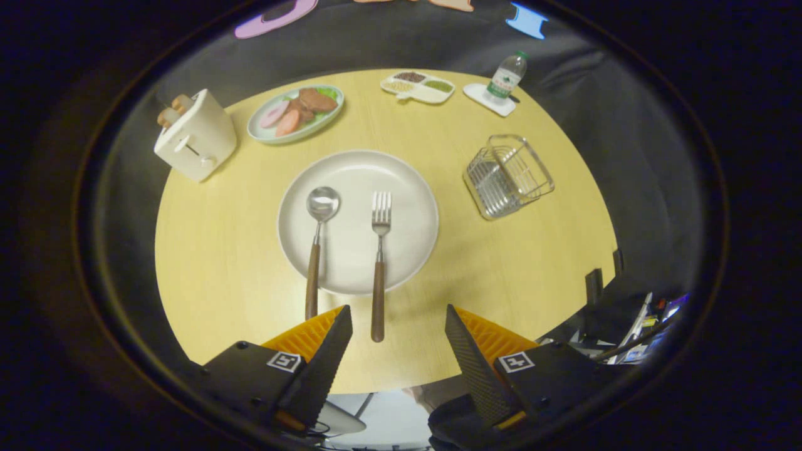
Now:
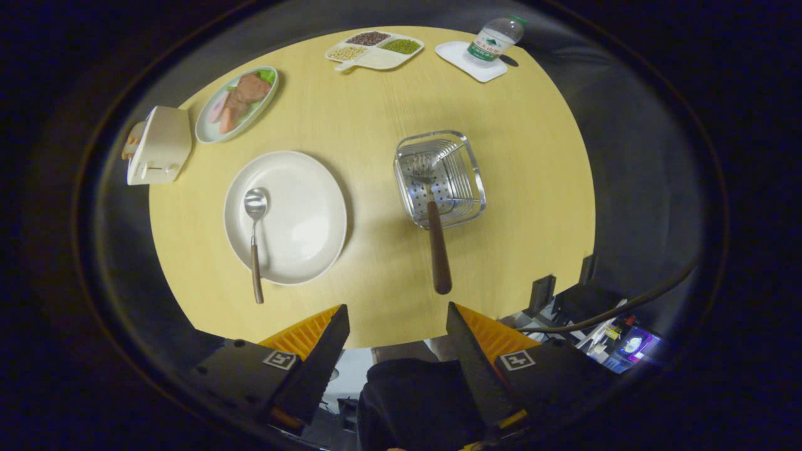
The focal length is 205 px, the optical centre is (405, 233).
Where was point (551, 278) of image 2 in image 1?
[598, 271]
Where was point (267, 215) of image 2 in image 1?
[334, 218]
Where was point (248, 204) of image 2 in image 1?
[315, 201]
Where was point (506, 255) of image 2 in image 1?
[563, 252]
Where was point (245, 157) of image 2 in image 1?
[307, 161]
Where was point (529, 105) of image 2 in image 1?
[538, 134]
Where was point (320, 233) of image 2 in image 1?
[402, 235]
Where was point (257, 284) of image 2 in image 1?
[313, 295]
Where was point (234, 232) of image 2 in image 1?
[287, 236]
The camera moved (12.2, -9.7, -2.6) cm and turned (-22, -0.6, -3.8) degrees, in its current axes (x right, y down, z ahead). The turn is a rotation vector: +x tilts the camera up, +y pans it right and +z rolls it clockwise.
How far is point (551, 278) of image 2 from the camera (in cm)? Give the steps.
In image 1: (598, 271)
Lens distortion: too large to triangulate
Depth by eye ≈ 32.9 cm
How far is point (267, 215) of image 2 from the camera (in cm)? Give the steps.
In image 1: (334, 218)
Lens distortion: too large to triangulate
Depth by eye ≈ 26.1 cm
